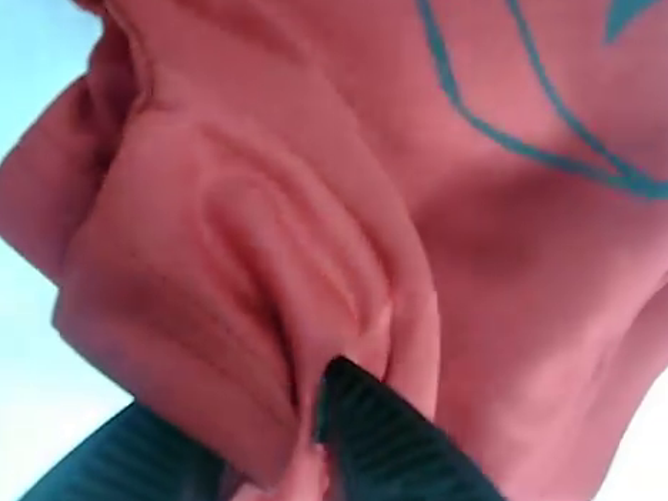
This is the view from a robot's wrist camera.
Ranking the surface at column 426, row 466 and the surface at column 286, row 216 by distance from the camera, which comes out farther?
The surface at column 286, row 216
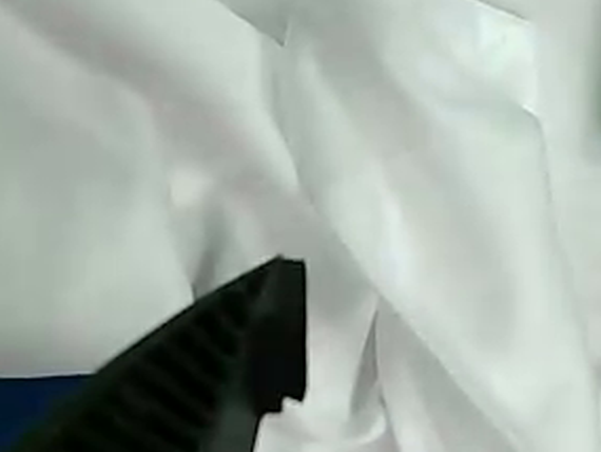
Ranking the surface at column 561, row 123 and the surface at column 477, row 436 by distance from the camera, which comes out farther?
The surface at column 561, row 123
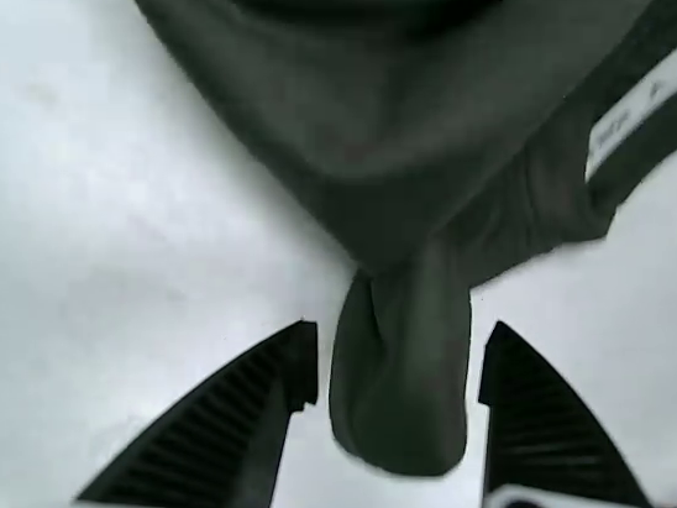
Ranking the surface at column 462, row 242 and the surface at column 325, row 474 by distance from the camera, which comes out farther?
The surface at column 325, row 474
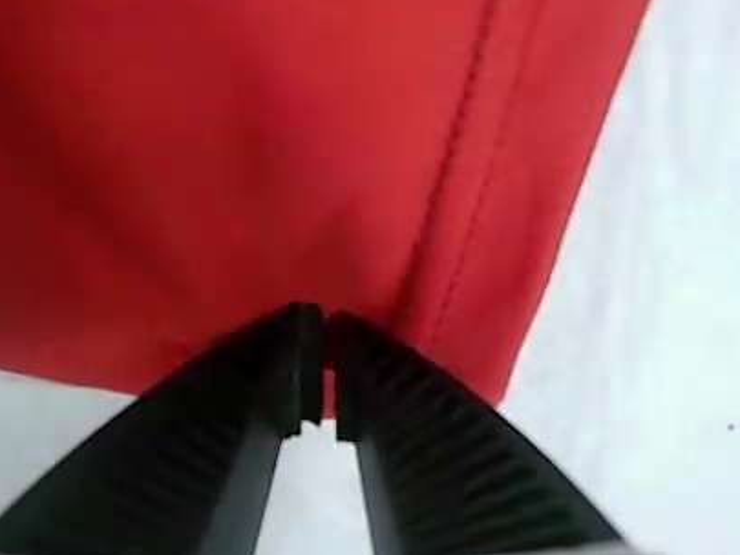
Ranking the surface at column 430, row 541 and the surface at column 435, row 373 by distance from the camera, which comes out farther?
The surface at column 435, row 373
